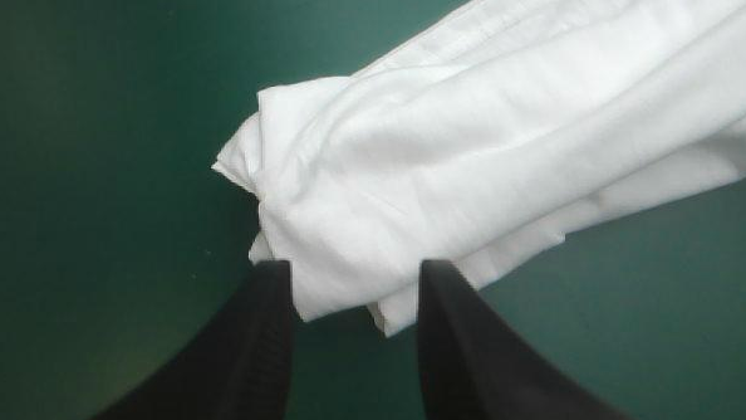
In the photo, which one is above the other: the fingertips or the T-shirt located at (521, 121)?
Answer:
In the photo, the T-shirt located at (521, 121) is above the fingertips.
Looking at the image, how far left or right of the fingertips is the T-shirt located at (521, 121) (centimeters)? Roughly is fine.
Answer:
My estimate is 7 cm right.
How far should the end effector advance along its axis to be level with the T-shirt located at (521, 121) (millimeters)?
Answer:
158 mm forward.
